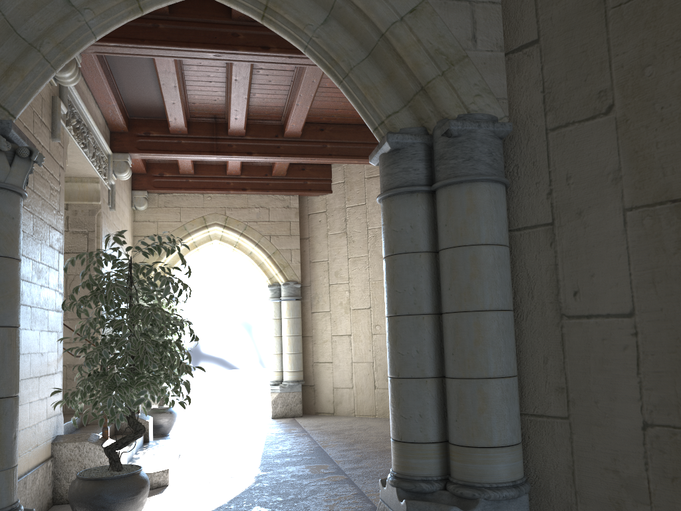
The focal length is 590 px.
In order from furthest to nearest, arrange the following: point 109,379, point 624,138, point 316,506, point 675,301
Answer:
point 316,506
point 109,379
point 624,138
point 675,301

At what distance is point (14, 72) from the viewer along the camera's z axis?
1.99 metres

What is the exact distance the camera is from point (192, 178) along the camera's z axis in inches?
297

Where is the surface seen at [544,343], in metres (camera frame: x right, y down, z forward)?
(0.73, 0.22, 2.10)

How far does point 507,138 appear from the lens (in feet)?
7.38

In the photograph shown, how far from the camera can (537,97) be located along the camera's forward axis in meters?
2.16

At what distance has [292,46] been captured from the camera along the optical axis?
4.06 m

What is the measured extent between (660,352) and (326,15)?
1661 millimetres

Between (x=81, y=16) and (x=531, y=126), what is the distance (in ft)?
5.42

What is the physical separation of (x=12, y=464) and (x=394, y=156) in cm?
171

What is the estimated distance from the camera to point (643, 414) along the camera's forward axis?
72.3 inches

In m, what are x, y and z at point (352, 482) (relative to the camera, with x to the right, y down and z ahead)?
(0.08, 1.37, 4.03)

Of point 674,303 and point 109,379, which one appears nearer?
point 674,303

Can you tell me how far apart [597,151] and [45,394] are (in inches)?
132

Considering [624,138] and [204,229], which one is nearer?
[624,138]

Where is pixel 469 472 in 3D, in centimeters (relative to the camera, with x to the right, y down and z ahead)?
(44, 65, 202)

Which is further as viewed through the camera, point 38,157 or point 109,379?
point 109,379

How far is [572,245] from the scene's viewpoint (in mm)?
2033

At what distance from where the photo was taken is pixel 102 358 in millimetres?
3098

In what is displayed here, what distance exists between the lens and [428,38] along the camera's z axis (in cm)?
214

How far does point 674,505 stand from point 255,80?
15.4ft

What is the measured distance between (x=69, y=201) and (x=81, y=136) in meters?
0.98

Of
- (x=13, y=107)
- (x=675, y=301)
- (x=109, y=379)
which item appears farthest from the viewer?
(x=109, y=379)
